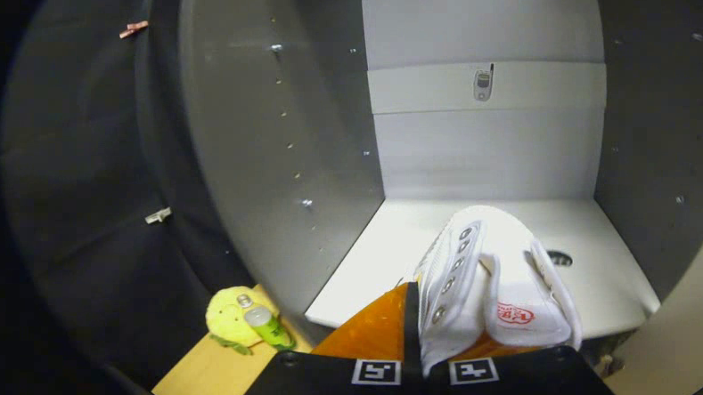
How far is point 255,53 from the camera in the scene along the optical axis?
0.19 m

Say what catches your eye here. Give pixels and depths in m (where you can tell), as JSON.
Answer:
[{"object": "white shoe", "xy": [494, 281]}, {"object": "yellow-green soft toy", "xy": [232, 316], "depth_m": 0.500}, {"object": "small green bottle", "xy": [267, 326], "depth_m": 0.461}, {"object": "shoe cabinet", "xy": [276, 122], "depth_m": 0.229}]

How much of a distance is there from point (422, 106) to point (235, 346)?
0.61 m

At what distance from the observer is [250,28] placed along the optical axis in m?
0.18

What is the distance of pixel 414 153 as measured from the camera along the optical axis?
418mm

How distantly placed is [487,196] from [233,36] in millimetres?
404

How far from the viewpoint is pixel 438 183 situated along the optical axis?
0.43 meters

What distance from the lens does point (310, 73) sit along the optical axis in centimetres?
26.2

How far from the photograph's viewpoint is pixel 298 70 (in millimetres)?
243

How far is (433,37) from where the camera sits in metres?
0.32

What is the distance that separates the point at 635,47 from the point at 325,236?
416mm

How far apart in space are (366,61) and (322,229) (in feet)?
0.87

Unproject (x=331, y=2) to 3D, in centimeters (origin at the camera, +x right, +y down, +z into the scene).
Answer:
(-4.0, -25.0, 26.4)

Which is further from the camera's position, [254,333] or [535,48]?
[254,333]

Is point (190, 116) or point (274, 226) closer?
point (190, 116)

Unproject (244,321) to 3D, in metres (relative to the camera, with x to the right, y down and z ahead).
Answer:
(-0.221, 0.275, 0.492)

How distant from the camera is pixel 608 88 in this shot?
24.1 centimetres

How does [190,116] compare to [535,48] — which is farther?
[535,48]
